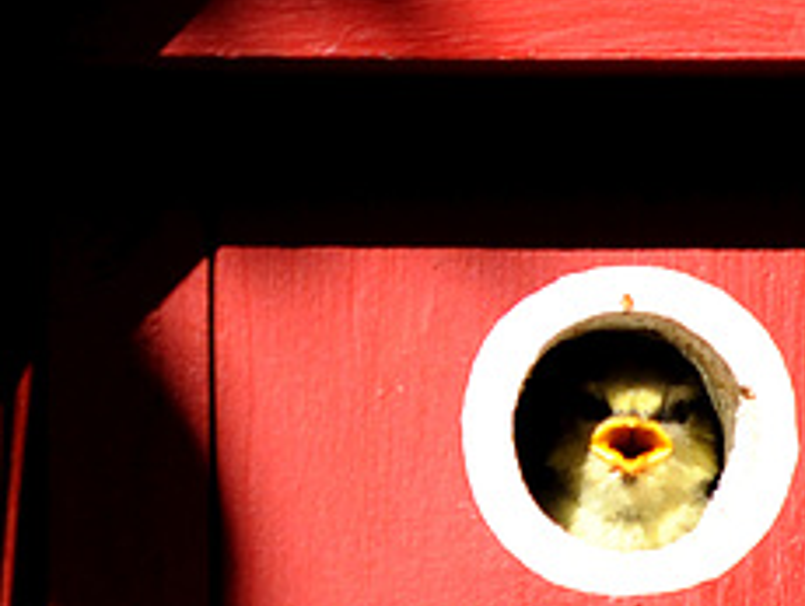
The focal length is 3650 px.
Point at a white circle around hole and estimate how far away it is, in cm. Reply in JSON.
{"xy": [726, 380], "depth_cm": 52.1}
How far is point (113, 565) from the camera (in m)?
0.52
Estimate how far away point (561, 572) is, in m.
0.51
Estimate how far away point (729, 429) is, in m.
0.52
